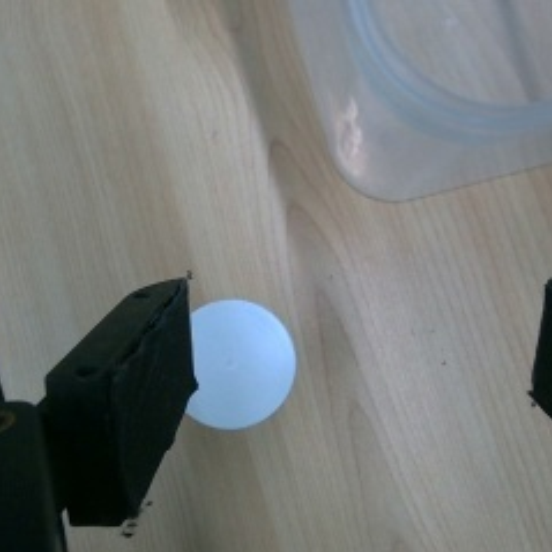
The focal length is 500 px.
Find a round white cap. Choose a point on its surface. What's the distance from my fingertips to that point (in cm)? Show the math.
Where the fingertips would meet: pixel (359, 306), depth ≈ 11.2 cm
Round white cap: pixel (243, 366), depth ≈ 15.5 cm
Forward = object depth - fingertip depth = 15.5 - 11.2 = 4.3 cm
Right of the fingertips ≈ -3.2 cm
Down from the fingertips ≈ 2.1 cm
Total distance = √(forward² + right² + down²) = √(4.3² + (-3.2)² + 2.1²) = 5.8 cm
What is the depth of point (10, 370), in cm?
20.0
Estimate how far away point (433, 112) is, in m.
0.12
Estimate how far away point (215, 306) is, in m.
0.16
